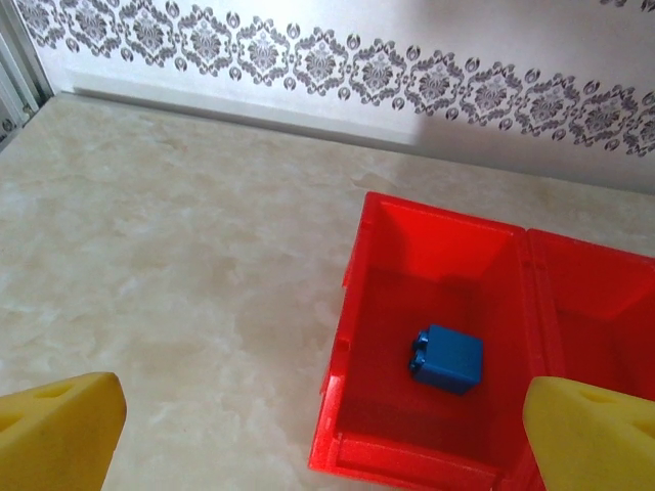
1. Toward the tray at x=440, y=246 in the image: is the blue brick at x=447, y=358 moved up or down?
up
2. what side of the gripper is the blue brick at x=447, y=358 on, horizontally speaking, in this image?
right
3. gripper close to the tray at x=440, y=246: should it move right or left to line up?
right
